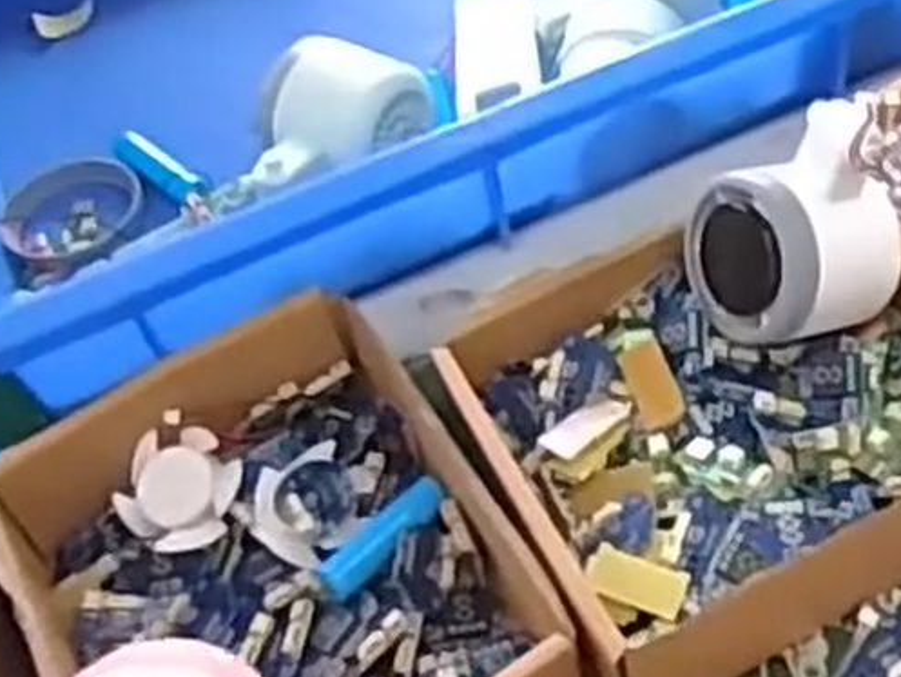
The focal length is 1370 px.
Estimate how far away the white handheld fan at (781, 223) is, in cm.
46.9
